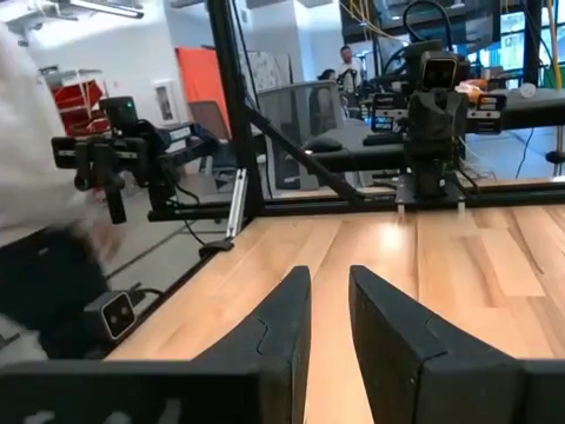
How far is the surface at <412, 385> away from the surface at <447, 75> (metres)? About 0.569 metres
Please tell me the depth of the surface at <386, 349> as seen from the camera. Answer in metres. About 0.073 metres
What is the direct line distance between the surface at <404, 351> and the surface at <494, 227> (metres)? About 0.597 metres
how far away is the surface at <404, 351> from the camera in this shot
Answer in metres. About 0.065 metres
Please estimate how far the surface at <135, 357> lies from the surface at <502, 326>. Answer in metres. About 0.373 metres
Along the viewing direction, how far away is the surface at <447, 75> (metres)? About 0.538 metres
distance from camera to the surface at <135, 357> (metres)? About 0.402 metres
